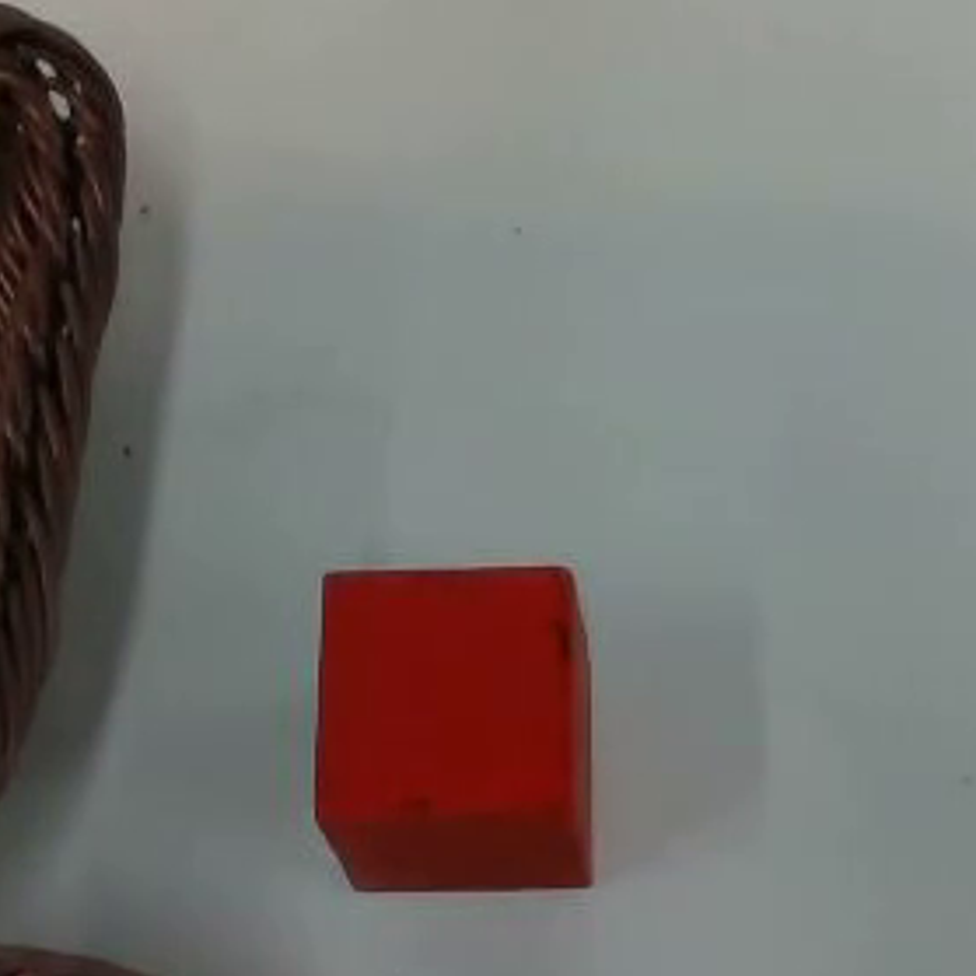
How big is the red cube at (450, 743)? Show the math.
Real size ~ 6.5 cm
Endpoints: (447, 573), (454, 891)
Apparent size = sqrt((454 - 447)**2 + (891 - 573)**2) = 318 px
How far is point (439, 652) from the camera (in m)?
0.396
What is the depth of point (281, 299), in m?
0.490
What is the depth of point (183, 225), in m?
0.500
